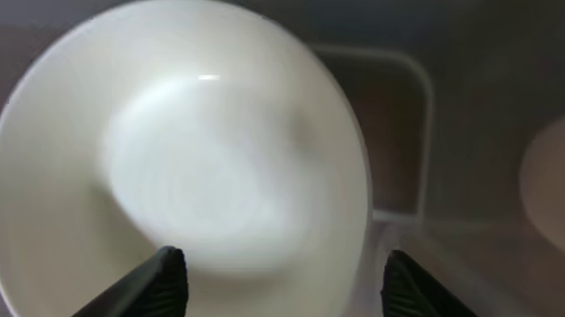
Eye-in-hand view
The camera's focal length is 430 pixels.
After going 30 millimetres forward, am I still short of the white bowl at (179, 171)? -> yep
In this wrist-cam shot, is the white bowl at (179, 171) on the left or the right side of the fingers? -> left
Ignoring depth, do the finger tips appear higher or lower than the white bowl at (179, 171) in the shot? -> lower
